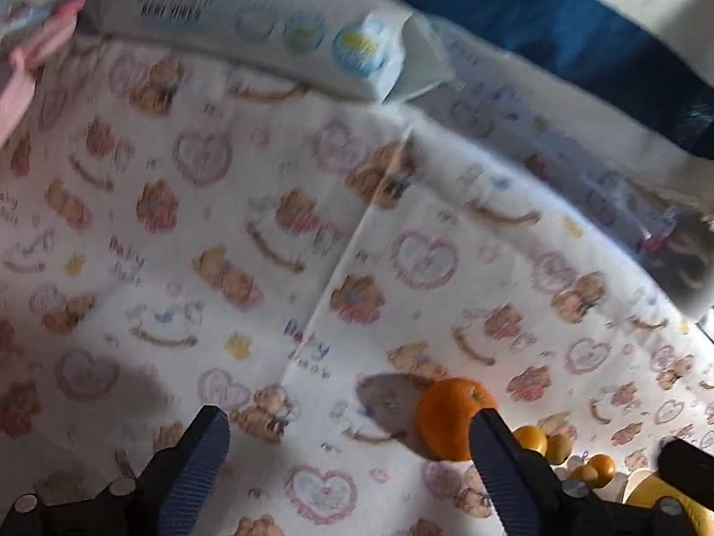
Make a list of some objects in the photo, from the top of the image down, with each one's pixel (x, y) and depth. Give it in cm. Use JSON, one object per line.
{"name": "orange fruit", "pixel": [444, 412], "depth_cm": 19.6}
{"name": "yellow fruit", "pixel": [531, 437], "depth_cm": 21.8}
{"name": "yellow fruit", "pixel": [559, 446], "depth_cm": 23.3}
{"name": "yellow fruit", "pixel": [604, 466], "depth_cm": 22.6}
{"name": "yellow fruit", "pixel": [586, 473], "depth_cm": 22.0}

